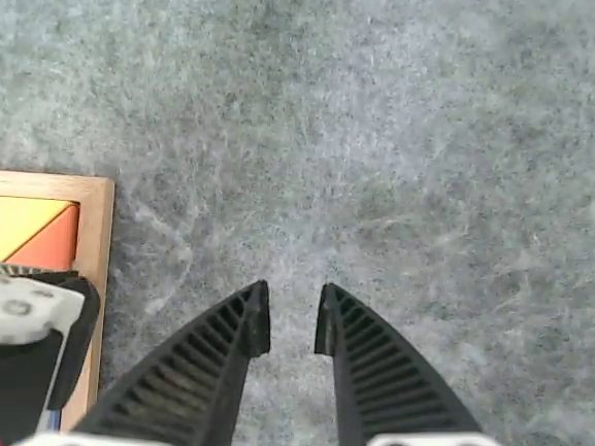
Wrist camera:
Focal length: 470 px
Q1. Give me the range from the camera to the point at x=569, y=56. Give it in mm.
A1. 195 mm

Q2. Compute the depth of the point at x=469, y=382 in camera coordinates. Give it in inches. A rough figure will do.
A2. 7 in

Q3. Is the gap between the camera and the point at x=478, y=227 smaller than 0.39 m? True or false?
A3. true

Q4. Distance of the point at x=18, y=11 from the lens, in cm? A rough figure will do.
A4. 20 cm

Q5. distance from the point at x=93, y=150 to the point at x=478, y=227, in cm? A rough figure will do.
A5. 16 cm

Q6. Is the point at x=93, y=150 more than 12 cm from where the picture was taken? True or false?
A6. true

